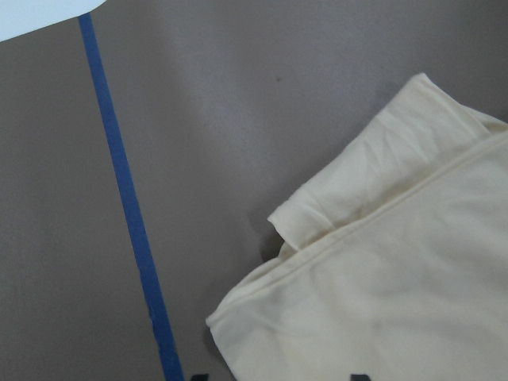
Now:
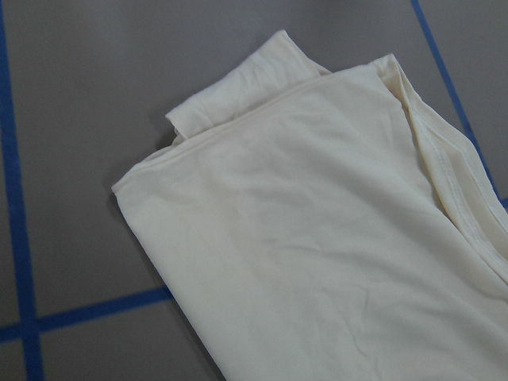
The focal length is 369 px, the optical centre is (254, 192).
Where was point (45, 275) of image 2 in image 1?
out of view
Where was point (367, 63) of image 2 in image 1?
out of view
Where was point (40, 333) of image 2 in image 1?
out of view
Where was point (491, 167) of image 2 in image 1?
out of view
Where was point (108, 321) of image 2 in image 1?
out of view
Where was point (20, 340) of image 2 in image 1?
out of view
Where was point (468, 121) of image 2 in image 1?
out of view
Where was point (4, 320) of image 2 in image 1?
out of view
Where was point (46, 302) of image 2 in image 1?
out of view
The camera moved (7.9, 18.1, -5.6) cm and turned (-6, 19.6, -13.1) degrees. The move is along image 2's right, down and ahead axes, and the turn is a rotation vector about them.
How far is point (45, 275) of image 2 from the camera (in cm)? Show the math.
In image 1: out of view, so can't triangulate
Depth ≈ 22.4 cm
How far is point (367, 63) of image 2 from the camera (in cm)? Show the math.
In image 1: out of view, so can't triangulate
Depth ≈ 34.0 cm
